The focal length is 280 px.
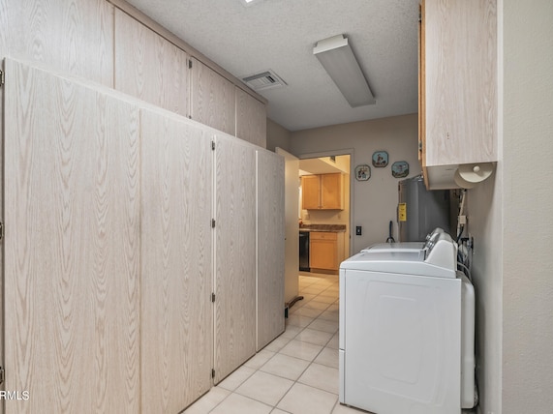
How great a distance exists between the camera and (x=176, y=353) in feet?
5.79

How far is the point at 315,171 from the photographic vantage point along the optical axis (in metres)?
6.23

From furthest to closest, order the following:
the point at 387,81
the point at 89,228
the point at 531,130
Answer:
the point at 387,81, the point at 89,228, the point at 531,130

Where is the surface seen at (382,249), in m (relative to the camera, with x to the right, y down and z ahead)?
(0.91, 0.37, 2.43)

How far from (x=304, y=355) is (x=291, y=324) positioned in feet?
2.45

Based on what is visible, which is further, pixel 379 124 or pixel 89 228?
pixel 379 124

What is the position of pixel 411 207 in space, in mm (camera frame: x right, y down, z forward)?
(1611, 7, 3382)

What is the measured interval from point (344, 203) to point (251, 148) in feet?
14.8

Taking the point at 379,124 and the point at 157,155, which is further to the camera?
the point at 379,124

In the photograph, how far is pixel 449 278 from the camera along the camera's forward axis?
1664 mm

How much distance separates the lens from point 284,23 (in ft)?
6.35

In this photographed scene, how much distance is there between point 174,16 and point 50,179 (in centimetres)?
136

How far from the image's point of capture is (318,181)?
21.7ft

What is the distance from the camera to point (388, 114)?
381 centimetres

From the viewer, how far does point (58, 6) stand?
1401mm

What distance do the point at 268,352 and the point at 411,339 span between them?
1.40 meters

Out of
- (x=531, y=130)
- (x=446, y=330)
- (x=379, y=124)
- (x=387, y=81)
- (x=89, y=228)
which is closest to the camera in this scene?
(x=531, y=130)

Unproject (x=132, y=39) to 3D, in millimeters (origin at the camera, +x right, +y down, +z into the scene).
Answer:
(-915, -1063, 1752)

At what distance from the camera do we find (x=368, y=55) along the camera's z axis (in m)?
2.36

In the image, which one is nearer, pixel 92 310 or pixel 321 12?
pixel 92 310

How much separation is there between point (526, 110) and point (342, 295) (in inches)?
55.0

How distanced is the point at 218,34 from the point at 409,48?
4.93 feet

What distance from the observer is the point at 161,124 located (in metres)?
1.69
